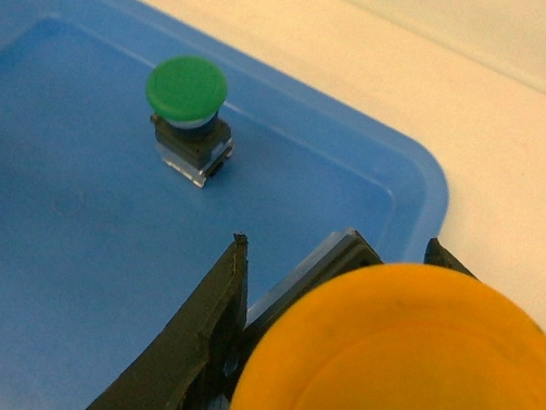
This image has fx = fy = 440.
Determine the physical width of the green button.
(A) 0.9cm
(B) 1.8cm
(C) 0.4cm
(D) 3.6cm
-> (D)
closer to camera: the blue tray or the green button?
(A) the green button
(B) the blue tray
-> (A)
